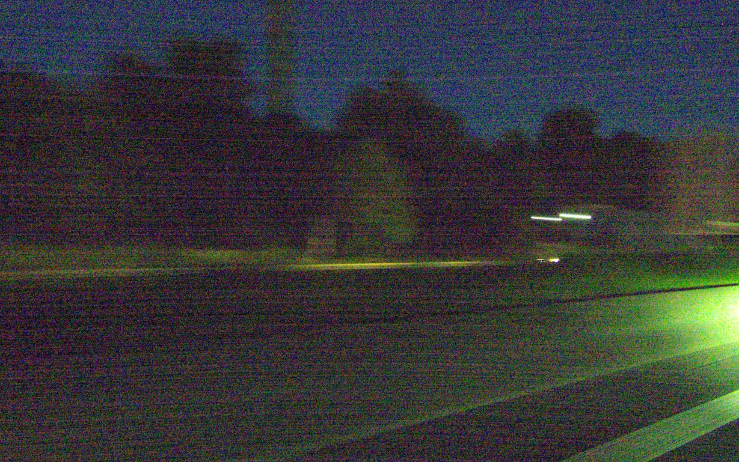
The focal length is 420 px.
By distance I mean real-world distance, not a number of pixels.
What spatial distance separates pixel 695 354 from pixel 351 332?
5264 millimetres

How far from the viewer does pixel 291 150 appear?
29741mm

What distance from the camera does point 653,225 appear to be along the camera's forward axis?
28654 millimetres

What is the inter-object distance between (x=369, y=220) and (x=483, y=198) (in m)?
13.7

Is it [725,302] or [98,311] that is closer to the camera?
[98,311]

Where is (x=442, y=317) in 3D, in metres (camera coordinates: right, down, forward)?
(0.69, 0.78, 3.98)

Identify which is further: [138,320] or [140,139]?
[140,139]

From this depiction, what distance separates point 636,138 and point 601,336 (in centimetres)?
7196

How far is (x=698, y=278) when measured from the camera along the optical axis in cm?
700

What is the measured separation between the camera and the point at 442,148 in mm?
33142

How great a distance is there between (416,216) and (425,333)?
107 feet

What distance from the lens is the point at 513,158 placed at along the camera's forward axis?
43.8 m

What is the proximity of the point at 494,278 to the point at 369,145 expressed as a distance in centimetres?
2473

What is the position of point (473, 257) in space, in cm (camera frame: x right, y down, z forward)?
(794, 193, 3223)

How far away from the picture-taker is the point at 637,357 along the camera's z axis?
17.0 ft

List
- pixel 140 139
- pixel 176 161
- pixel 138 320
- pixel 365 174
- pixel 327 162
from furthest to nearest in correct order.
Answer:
pixel 327 162, pixel 176 161, pixel 365 174, pixel 140 139, pixel 138 320

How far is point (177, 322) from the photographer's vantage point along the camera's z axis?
306cm

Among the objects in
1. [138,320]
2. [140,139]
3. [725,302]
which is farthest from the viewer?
[140,139]

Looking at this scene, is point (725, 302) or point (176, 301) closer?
point (176, 301)

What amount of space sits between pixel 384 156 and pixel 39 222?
68.1ft

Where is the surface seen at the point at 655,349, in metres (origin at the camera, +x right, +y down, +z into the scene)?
(3.66, 1.46, 5.43)

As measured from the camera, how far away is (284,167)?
1159 inches

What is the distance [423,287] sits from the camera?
4.18m
